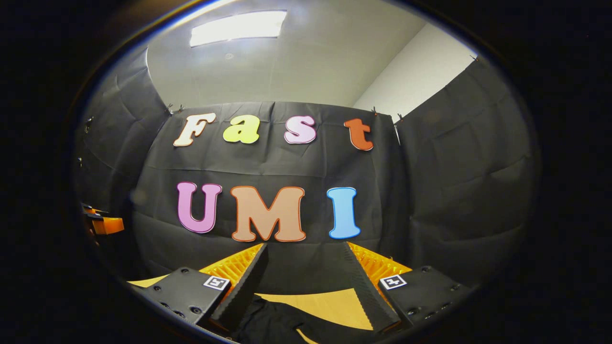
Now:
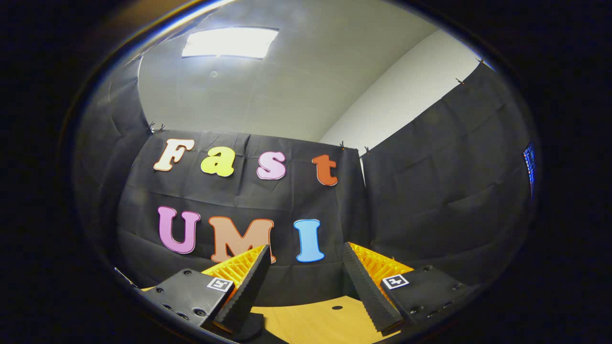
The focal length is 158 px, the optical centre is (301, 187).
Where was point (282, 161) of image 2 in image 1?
[311, 125]
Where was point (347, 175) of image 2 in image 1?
[383, 140]
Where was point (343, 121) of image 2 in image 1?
[372, 90]
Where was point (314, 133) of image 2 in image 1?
[344, 100]
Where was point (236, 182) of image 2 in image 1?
[262, 148]
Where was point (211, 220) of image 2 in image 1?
[234, 190]
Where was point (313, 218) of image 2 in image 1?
[348, 186]
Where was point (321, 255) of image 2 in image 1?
[357, 230]
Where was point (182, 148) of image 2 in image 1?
[203, 122]
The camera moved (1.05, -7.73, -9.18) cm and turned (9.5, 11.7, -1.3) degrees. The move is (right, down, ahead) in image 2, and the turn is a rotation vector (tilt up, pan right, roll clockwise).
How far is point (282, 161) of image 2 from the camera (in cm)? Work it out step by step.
Match in image 1: (311, 125)
Lens distortion: too large to triangulate
Estimated depth ≈ 103.6 cm
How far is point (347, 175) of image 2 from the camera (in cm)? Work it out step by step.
Match in image 1: (383, 140)
Lens distortion: too large to triangulate
Estimated depth ≈ 114.3 cm
